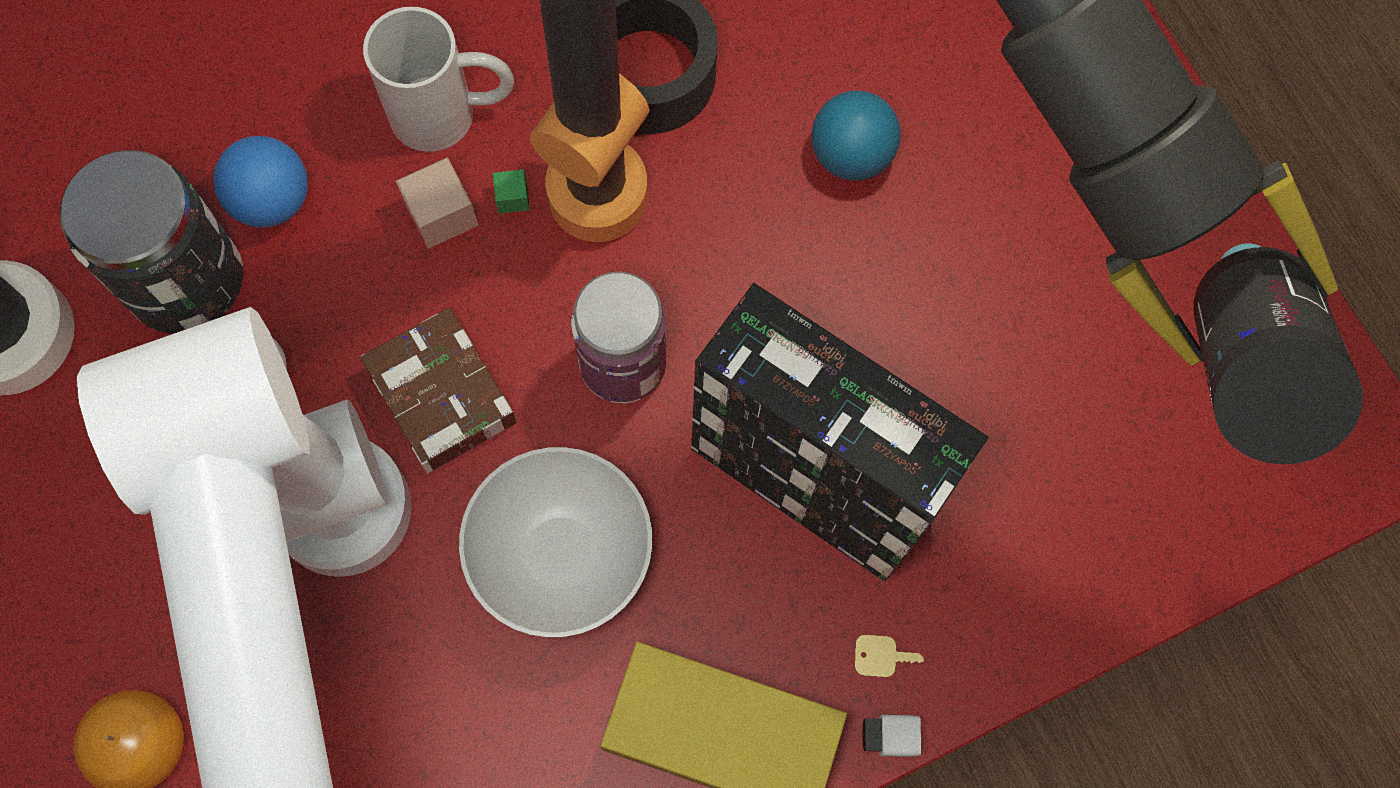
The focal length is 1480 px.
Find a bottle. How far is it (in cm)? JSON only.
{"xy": [1274, 357], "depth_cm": 66.7}
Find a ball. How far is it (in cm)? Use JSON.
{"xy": [260, 181], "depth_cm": 105.4}
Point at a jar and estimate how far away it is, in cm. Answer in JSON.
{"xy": [620, 337], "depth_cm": 97.3}
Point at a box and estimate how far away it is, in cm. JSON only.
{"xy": [438, 390], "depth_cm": 104.7}
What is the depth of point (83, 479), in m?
1.051
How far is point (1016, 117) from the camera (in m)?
1.149
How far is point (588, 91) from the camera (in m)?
0.920
